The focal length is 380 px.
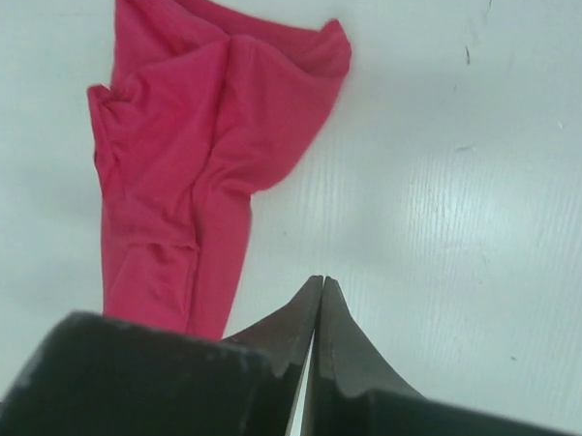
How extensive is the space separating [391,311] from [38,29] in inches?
14.02

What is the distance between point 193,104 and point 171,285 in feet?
0.465

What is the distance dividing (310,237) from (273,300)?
0.199 feet

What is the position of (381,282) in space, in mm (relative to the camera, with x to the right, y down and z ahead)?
(64, 47, 272)

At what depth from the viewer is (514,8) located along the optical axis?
8.43 inches

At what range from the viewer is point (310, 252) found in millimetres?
283

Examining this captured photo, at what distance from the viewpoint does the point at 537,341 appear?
0.840ft

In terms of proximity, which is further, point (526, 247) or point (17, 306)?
point (17, 306)

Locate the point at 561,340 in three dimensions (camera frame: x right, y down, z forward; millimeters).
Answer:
(179, 81, 252)

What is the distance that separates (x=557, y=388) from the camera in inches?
10.24

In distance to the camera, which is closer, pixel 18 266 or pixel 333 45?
pixel 333 45

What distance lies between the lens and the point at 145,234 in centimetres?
29.8

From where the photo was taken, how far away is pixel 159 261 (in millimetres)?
304

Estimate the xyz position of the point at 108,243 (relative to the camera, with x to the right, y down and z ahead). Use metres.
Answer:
(-0.151, 0.022, 0.316)

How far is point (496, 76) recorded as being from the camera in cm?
22.5

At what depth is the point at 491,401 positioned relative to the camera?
0.898ft

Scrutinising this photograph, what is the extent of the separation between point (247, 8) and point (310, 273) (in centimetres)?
18.7

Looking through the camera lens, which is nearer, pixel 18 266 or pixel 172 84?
pixel 172 84

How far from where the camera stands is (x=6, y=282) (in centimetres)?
37.0

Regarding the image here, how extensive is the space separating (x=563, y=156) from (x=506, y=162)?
3.0 cm

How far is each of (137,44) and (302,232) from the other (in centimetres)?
17.9
